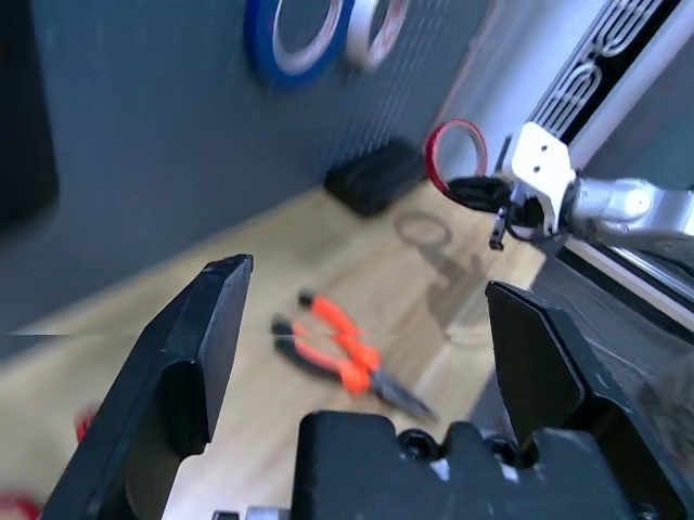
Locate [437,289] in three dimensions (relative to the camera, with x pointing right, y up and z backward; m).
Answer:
(0.104, -0.029, -0.476)

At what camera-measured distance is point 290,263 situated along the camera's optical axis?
1.510 ft

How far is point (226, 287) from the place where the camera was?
0.338 ft

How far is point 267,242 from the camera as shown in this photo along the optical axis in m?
0.476

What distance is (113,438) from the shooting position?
0.066 metres

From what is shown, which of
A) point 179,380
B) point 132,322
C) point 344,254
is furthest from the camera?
point 344,254

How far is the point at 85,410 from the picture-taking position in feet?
1.017

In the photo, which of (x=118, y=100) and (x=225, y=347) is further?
(x=118, y=100)

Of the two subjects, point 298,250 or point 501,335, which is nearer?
point 501,335

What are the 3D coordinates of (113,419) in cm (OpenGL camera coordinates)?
(-3.7, -2.5, -6.8)

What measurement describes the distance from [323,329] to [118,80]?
0.259 meters

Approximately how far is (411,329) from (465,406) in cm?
9.0

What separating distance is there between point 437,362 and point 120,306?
0.285 meters

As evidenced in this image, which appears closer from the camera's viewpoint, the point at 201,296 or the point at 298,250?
the point at 201,296

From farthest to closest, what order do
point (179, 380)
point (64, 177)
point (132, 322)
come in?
point (132, 322)
point (64, 177)
point (179, 380)

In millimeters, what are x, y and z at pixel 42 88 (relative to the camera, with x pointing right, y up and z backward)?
(-153, 90, -216)

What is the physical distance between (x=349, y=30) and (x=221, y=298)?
1.129 feet

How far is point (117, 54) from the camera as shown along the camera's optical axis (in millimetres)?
239

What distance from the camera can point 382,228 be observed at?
0.537 m

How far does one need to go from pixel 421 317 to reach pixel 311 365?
132mm

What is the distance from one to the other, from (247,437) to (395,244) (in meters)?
0.287

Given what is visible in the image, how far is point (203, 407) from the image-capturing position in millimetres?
88

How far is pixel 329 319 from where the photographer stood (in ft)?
1.368
